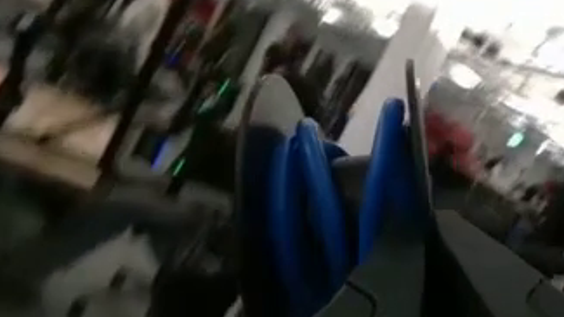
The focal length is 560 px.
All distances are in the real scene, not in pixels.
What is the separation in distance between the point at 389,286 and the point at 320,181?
0.156 ft

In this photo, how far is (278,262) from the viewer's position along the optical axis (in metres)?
0.119

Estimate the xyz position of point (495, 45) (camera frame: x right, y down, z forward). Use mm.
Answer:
(1833, -972, 4588)

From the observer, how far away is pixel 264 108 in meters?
0.124

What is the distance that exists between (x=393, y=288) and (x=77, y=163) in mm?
2190

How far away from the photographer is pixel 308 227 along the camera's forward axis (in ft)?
0.390

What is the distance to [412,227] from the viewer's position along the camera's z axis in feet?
0.299

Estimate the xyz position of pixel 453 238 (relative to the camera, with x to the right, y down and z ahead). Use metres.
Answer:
(0.027, 0.013, 0.087)

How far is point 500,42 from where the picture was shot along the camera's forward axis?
4574mm

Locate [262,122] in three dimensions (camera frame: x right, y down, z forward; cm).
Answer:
(-0.4, -0.8, 12.2)

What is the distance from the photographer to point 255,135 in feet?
0.396

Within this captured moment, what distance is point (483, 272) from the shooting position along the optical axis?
7.4 centimetres

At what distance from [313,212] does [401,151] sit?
0.075ft

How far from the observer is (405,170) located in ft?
0.347

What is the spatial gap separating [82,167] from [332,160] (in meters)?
2.123

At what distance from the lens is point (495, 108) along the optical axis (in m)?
4.534

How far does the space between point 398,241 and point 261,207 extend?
0.040 metres
